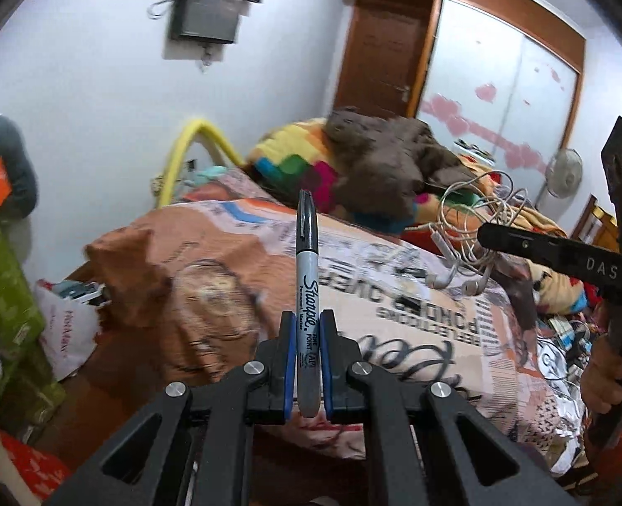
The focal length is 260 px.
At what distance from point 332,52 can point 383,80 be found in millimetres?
655

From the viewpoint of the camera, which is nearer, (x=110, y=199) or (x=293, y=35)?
(x=110, y=199)

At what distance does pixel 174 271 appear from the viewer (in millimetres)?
331

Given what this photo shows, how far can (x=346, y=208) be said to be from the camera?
66.9cm

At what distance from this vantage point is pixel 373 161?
0.557m

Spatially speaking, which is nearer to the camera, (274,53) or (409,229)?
(409,229)

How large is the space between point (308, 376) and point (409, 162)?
588 millimetres

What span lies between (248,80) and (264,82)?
0.611ft

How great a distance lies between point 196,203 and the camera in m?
0.486

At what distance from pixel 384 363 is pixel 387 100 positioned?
2.849m

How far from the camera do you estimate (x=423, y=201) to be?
2.083ft

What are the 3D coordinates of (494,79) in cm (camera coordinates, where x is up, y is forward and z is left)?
(147.8, 135.8, -156.1)

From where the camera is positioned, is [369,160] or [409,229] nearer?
[369,160]

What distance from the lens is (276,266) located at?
1.460ft

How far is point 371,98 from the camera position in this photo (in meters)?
2.429

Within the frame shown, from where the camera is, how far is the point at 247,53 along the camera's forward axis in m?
1.175

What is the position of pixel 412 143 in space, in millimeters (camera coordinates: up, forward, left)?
(305, 630, -284)

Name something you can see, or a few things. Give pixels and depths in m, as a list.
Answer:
- bed (391, 318): 0.392 m
